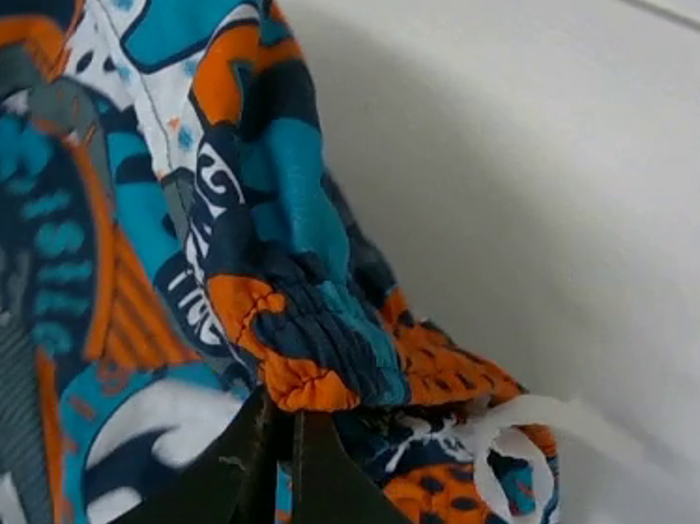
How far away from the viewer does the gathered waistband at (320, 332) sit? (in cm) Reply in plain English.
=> 14.5 cm from the camera.
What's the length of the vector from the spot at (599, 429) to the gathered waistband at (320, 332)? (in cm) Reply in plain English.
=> I'd say 21.6 cm.
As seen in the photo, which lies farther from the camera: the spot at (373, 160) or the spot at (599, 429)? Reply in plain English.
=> The spot at (373, 160), by depth.
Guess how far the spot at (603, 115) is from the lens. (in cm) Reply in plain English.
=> 35.3 cm from the camera.
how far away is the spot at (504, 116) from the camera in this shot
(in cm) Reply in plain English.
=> Estimated at 36.9 cm.
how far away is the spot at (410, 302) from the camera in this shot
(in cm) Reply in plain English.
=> Roughly 36.0 cm.
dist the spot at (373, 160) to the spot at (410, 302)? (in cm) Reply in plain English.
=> Looks like 7.9 cm.
